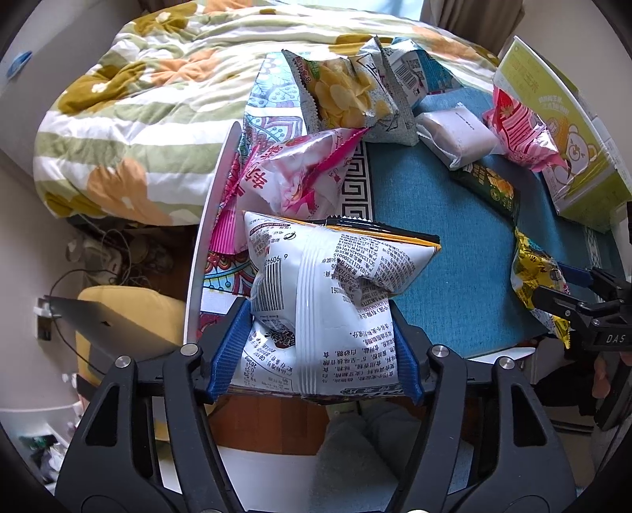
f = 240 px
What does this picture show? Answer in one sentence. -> A gripper with blue pads holds a white printed snack bag above a table with other packaged items, next to a bed with a floral cover.
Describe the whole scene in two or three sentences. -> A table with a blue surface and patterned edges holds several colorful snack packets, a small white pack and a green box. A black gripper in the foreground grasps a white bag covered in printed text, and a second gripper is visible at the right. Behind the table is a bed with a striped, floral cover, and a wooden-looking floor shows below.
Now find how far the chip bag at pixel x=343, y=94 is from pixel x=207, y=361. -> Just about 183 mm.
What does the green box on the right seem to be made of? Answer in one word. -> Cardboard
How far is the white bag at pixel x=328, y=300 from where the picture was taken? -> That's 86 mm.
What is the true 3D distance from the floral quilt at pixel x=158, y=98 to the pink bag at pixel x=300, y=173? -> It comes to 648 mm.
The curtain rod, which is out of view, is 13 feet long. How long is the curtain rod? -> 13 feet
